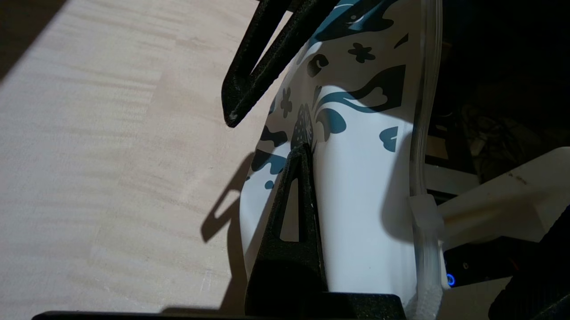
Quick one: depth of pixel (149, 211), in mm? 163 millimeters
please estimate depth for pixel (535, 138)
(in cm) 137.5 centimeters
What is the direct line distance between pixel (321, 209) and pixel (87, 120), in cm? 16.8 centimeters
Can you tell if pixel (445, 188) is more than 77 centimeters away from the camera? No
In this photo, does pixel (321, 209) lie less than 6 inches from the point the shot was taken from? Yes
